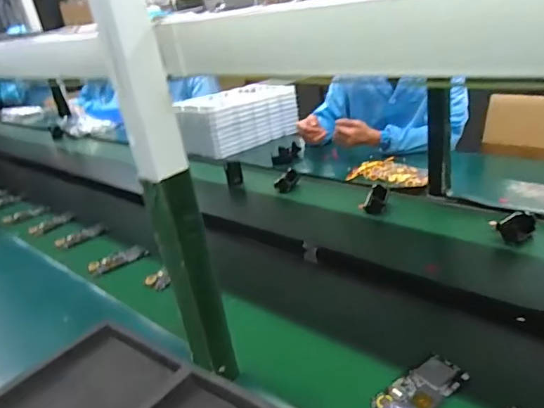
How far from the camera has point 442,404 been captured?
555 millimetres

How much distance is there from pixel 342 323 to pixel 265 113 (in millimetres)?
1168

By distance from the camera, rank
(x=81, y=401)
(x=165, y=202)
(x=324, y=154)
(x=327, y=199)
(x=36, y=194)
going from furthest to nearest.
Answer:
(x=36, y=194)
(x=324, y=154)
(x=327, y=199)
(x=81, y=401)
(x=165, y=202)

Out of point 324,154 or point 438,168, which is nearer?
point 438,168

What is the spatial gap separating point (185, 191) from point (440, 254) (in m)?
0.611

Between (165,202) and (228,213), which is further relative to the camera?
(228,213)

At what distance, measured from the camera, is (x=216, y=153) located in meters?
1.614

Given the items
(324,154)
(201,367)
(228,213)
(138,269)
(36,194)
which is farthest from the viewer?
(36,194)

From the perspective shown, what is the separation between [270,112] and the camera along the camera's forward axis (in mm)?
1757

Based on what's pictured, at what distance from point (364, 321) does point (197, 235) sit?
28.9 cm

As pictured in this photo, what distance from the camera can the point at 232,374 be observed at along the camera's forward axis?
622 mm

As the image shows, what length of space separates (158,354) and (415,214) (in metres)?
0.617

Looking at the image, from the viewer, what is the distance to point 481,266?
2.893 ft

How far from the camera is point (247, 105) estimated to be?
1.665 metres

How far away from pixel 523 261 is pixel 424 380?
393 mm

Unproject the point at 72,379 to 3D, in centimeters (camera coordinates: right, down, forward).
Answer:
(-28.4, 25.2, 69.4)

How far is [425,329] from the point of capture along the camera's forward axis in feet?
2.168

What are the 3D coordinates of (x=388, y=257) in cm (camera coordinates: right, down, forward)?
(25.8, 11.9, 101.3)

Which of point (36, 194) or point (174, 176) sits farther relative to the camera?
point (36, 194)

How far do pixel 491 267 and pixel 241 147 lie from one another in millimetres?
999

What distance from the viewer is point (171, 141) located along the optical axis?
19.77 inches

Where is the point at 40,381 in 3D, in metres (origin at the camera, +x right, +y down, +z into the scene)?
(-0.317, 0.245, 0.672)

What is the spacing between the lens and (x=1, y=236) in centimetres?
132.9
